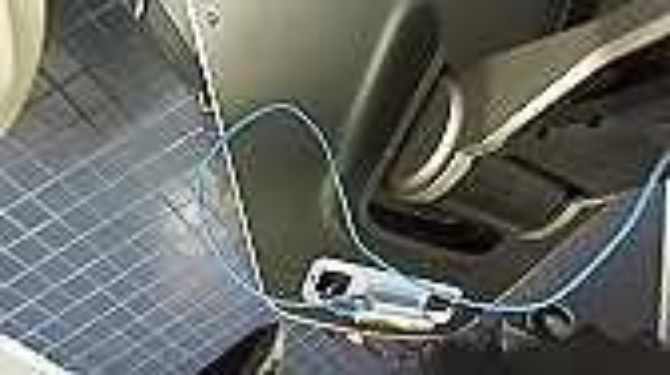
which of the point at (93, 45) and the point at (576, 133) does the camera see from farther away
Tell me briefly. The farther one is the point at (93, 45).
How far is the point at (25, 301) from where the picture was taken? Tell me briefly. Estimated at 24.8 in.
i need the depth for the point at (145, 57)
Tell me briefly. Approximately 20.9 in.
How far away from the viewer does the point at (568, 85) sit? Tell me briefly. I'd estimate 8.5 in.
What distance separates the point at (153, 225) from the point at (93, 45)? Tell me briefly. Just about 11.9 in.
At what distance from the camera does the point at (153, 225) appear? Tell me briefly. The point at (153, 225) sits about 25.4 in away.
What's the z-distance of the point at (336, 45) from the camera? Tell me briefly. It's 12.5 in away.
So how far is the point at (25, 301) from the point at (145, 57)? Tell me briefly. I get 19.1 in.
